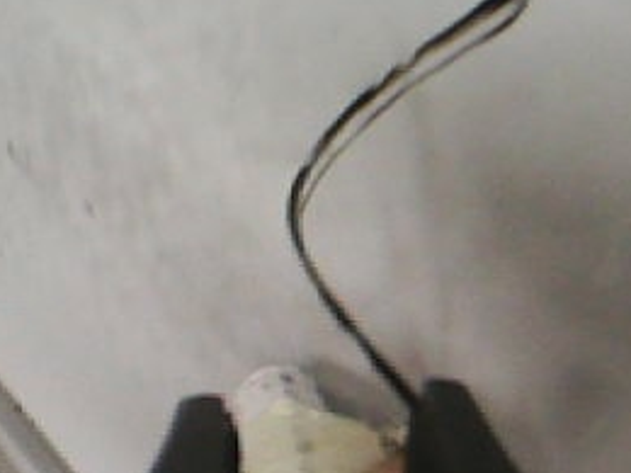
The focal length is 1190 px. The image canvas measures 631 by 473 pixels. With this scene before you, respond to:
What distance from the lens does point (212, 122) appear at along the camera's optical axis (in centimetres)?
20.2

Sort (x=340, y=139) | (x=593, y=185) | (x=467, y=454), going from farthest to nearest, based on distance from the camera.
(x=340, y=139)
(x=593, y=185)
(x=467, y=454)

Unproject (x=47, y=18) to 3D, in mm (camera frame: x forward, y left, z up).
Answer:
(222, 50, 41)

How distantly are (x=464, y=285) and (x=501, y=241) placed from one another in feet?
0.034

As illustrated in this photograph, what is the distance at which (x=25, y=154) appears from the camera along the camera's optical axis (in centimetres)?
23.9

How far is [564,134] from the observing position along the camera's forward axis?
158 mm

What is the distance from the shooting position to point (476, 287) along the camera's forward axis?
17.7 cm

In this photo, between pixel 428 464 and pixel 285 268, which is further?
pixel 285 268

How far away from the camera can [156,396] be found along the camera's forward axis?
236 mm

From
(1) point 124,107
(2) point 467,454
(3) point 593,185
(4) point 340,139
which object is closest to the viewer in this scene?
(2) point 467,454

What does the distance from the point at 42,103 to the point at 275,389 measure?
0.075 metres

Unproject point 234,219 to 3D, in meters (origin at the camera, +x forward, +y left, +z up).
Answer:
(0.206, 0.014, 0.003)

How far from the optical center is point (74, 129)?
8.95 inches

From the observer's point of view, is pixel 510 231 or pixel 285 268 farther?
pixel 285 268

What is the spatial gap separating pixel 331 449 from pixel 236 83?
10.6 centimetres

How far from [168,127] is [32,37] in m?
0.038

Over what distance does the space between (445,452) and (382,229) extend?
9.2 centimetres

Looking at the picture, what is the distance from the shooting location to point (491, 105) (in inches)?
6.46

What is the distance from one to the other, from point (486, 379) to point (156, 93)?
2.99 inches

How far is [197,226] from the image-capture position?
213 millimetres

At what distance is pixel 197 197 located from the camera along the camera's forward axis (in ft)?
0.689

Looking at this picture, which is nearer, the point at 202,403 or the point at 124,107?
the point at 202,403

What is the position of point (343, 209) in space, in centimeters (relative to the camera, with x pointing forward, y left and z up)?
(18.9, -0.4, 0.4)
